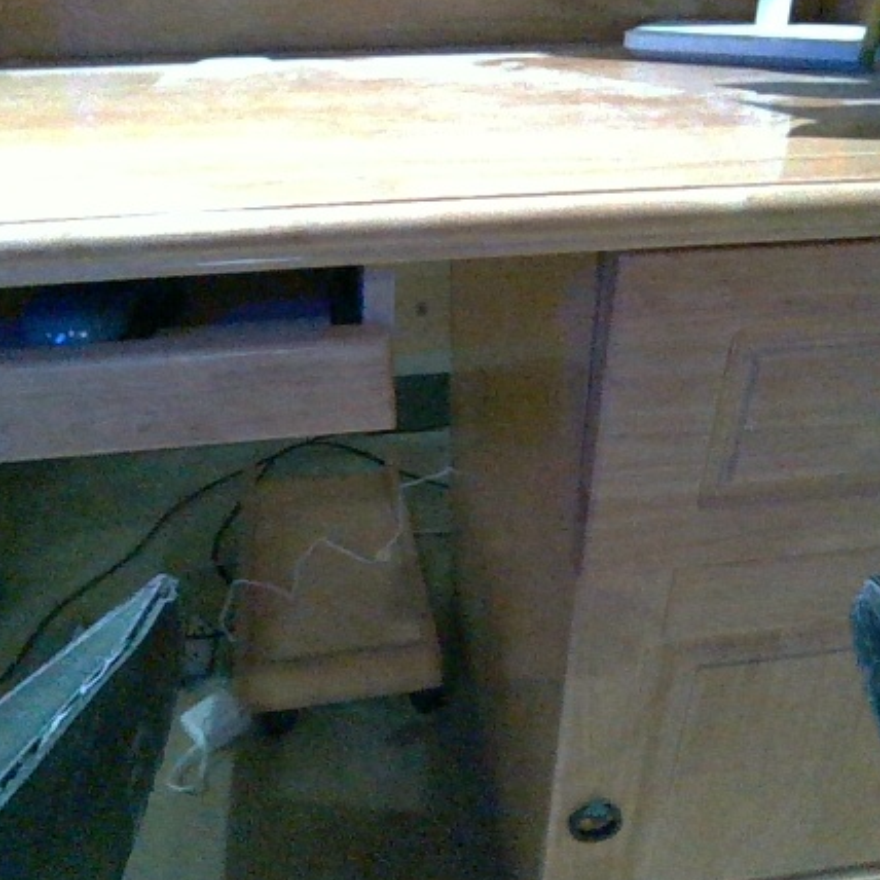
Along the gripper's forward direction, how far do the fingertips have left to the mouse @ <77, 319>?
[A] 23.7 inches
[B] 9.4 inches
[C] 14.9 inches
B
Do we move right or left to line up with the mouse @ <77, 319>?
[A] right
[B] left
B
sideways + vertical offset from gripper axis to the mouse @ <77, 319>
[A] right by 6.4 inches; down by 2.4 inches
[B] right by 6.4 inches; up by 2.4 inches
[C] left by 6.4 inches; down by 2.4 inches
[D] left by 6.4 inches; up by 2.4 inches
C
